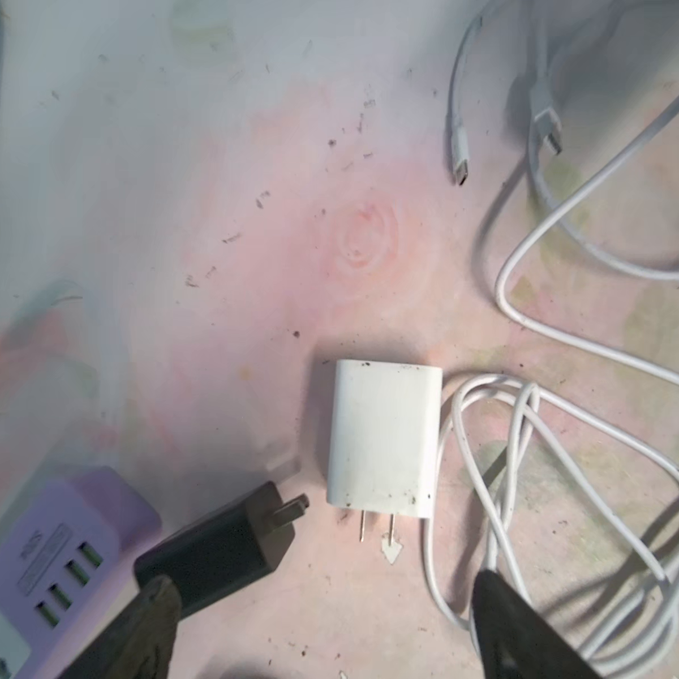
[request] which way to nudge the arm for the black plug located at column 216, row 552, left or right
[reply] left
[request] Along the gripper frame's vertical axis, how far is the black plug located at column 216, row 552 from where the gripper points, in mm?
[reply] 38 down
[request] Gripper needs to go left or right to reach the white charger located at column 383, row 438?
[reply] right
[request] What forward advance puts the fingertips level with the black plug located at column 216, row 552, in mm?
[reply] 37
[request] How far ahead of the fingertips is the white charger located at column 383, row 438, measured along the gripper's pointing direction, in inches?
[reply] 2.6
